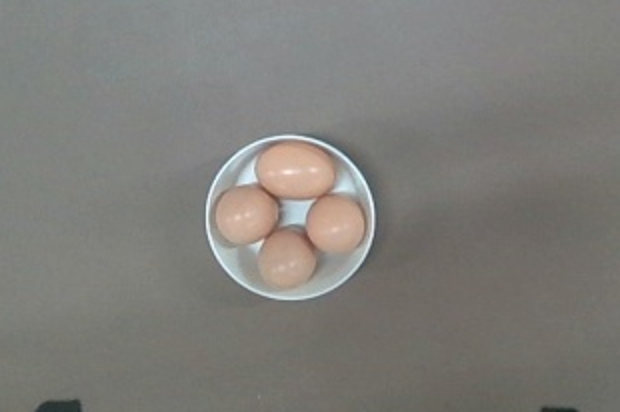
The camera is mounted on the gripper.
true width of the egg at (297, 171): 5 centimeters
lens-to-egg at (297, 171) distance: 54 centimeters
